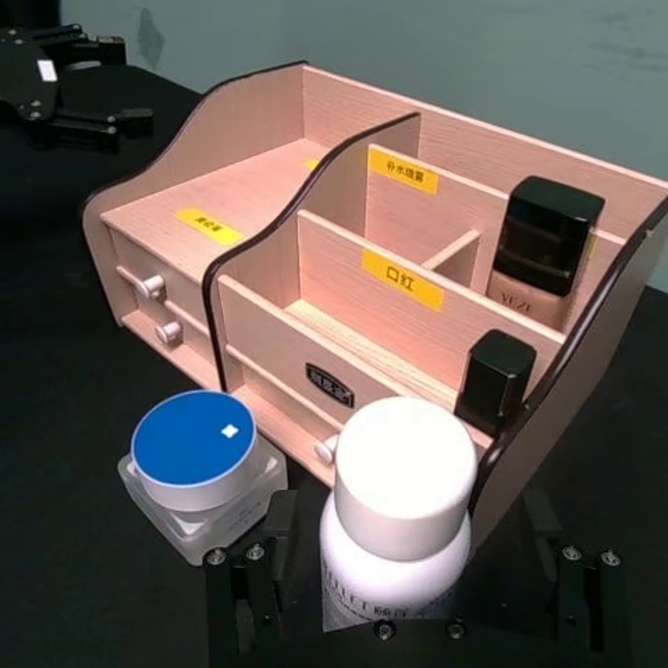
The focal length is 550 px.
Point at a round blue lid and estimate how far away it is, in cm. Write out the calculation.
Position in the image: (199, 434)
Edge pixels: (138, 466), (248, 410)
Size in pixels = √((248 − 138)² + (466 − 410)²) = 123 px
Real size ≈ 5.1 cm
Distance from the camera = focal length × real size ÷ size in pixels = 550 × 5.1 ÷ 123 = 22.8 cm
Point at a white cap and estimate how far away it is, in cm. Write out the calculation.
Position in the image: (407, 455)
Edge pixels: (401, 560), (408, 398)
Size in pixels = √((408 − 401)² + (560 − 398)²) = 162 px
Real size ≈ 4.0 cm
Distance from the camera = focal length × real size ÷ size in pixels = 550 × 4.0 ÷ 162 = 13.6 cm
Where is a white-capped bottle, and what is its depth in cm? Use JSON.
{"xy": [394, 529], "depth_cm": 12.9}
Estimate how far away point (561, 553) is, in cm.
13.6
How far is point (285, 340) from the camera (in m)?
0.258
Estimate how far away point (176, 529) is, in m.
0.233
